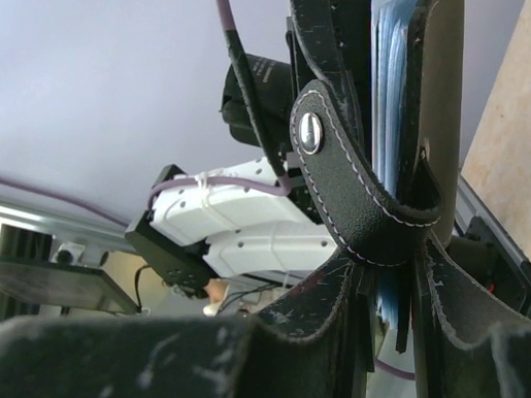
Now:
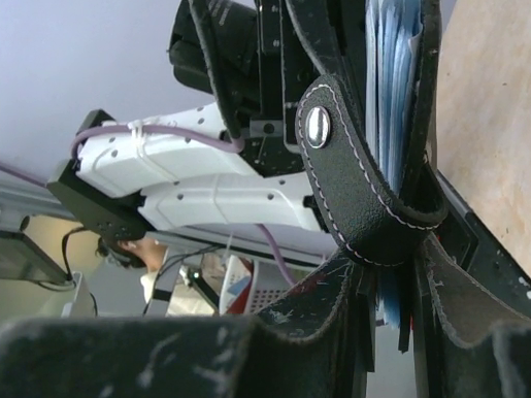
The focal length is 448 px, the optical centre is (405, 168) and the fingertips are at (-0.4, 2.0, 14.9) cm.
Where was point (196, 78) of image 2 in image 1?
[247, 133]
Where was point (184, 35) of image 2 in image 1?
[233, 95]
